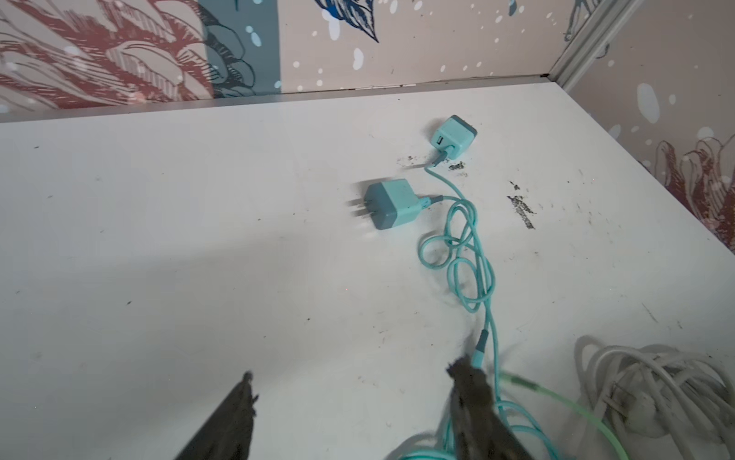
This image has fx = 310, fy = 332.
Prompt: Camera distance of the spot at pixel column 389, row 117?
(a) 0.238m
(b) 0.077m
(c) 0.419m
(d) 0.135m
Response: c

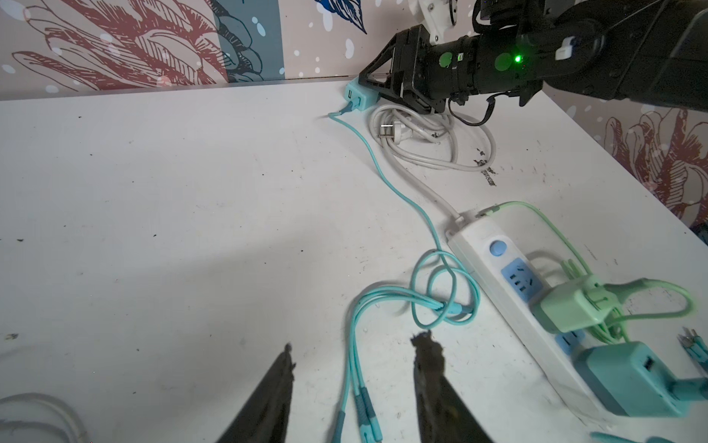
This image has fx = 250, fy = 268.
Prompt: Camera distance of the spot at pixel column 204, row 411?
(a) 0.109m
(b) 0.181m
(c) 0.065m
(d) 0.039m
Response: b

